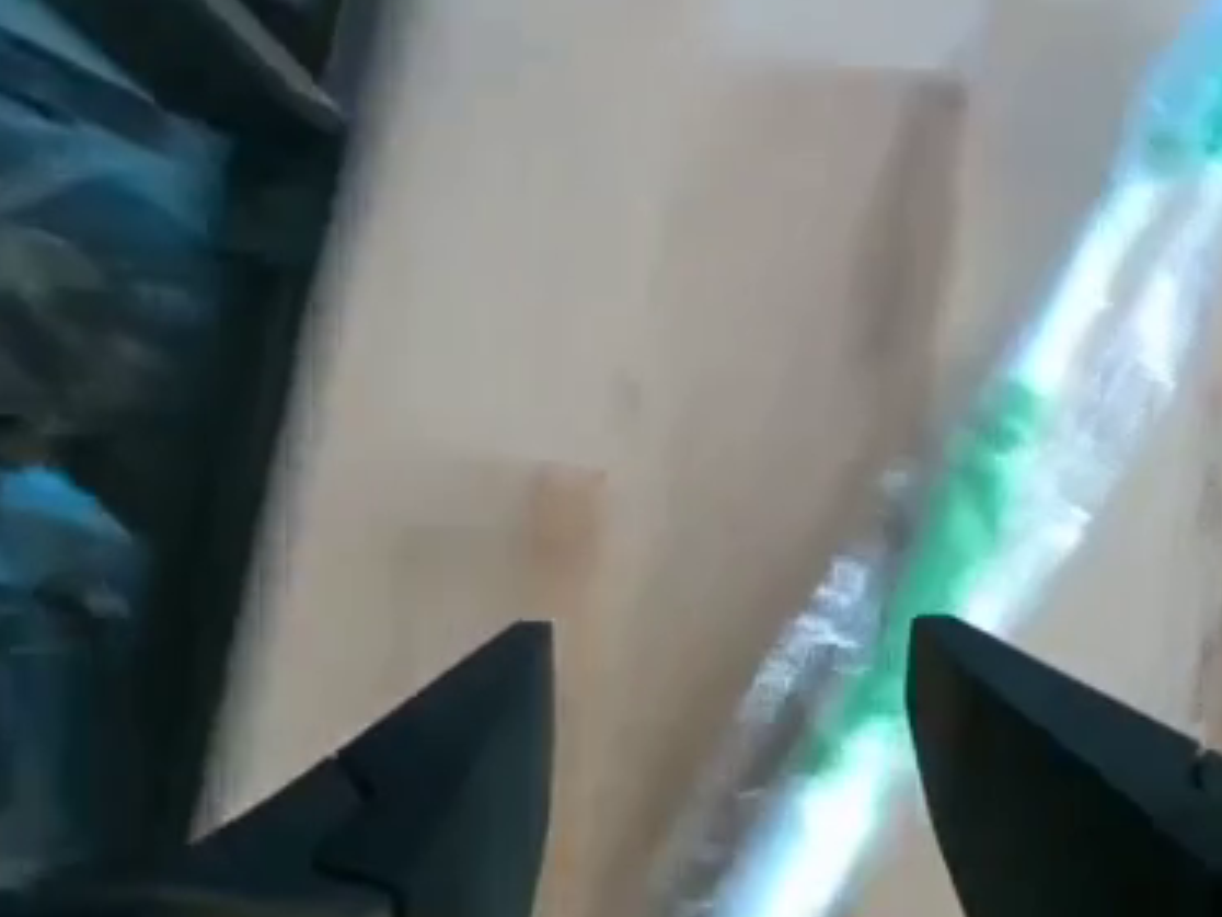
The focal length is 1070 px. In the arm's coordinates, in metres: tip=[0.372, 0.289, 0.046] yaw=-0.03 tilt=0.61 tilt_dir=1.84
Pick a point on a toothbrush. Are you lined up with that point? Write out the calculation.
Toothbrush: at (1075, 392)
Where the gripper would land if lowered straight down: (783, 668)
Gap right in the picture: about 0.042 m
Gap up in the picture: about 0.038 m
Picture right, in the arm's axes = (cos(yaw), sin(yaw)) = (cos(-0.03), sin(-0.03)) = (1.000, -0.030)
Picture up, in the arm's axes = (-sin(yaw), cos(yaw)) = (0.030, 1.000)
Move = gap right * picture right + gap up * picture up = 0.042 * (1.000, -0.030) + 0.038 * (0.030, 1.000) = (0.043, 0.037) m
Goal = tip + move = (0.372, 0.289) + (0.043, 0.037) = (0.415, 0.326) m
Distance to move = sqrt(0.043^2 + 0.037^2) = 0.057 m
Lined up (within 0.02 m)? 0.057 >= 0.02, so no
